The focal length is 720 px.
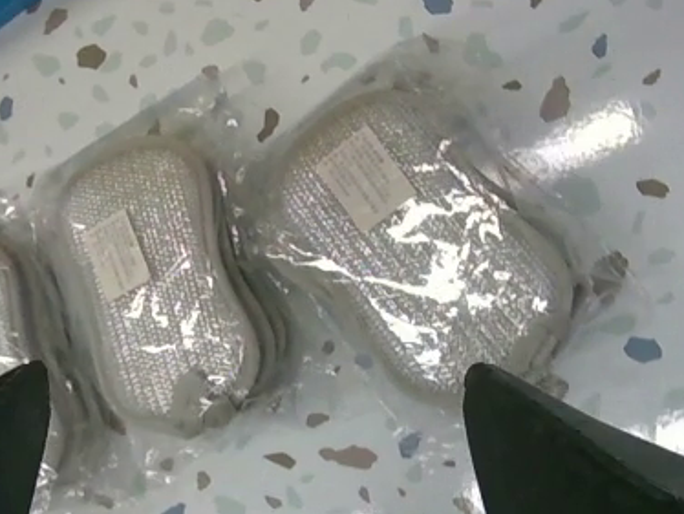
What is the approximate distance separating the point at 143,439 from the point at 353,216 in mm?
197

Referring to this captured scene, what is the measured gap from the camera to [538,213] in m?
0.365

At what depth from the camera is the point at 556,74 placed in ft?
1.204

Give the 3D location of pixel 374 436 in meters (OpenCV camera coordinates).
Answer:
(0.016, 0.095, 0.381)

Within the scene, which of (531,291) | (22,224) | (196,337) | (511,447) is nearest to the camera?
(511,447)

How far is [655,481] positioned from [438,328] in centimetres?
23.0

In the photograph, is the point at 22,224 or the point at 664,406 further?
the point at 22,224

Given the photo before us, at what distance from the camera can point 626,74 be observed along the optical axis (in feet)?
1.179

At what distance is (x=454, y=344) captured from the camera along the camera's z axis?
1.038 ft

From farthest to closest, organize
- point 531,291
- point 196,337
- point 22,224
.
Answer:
point 22,224 → point 196,337 → point 531,291

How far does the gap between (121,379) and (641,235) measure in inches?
10.35

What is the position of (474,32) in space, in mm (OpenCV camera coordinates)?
(66, -113, 378)

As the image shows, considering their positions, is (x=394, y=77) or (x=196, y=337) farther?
(x=394, y=77)

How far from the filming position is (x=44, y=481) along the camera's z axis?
0.410 metres

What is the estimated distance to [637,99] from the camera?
0.357 meters

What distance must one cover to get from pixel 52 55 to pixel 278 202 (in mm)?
210

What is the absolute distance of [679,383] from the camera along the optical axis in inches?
13.62

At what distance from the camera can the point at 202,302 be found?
347 millimetres

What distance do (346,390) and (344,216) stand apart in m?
0.105

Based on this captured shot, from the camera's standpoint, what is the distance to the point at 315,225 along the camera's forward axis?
1.099 ft

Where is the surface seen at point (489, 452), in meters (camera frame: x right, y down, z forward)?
(0.027, 0.037, 0.136)

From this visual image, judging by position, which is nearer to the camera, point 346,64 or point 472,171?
point 472,171

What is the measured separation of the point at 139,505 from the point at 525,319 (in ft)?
0.837
